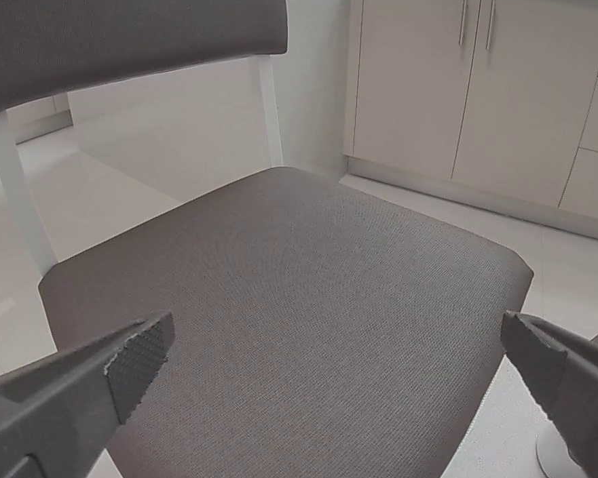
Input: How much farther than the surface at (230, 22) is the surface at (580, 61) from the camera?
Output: The surface at (580, 61) sits 34.7cm further back.
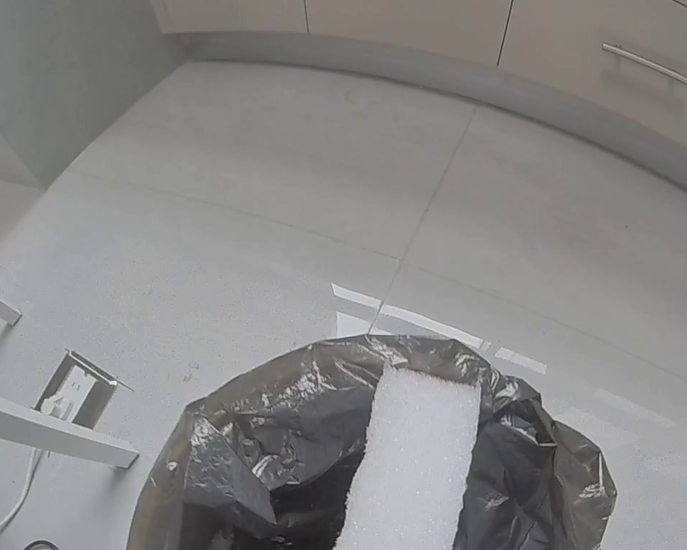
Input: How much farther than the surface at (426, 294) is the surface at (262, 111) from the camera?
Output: The surface at (262, 111) sits 28.1cm further back.
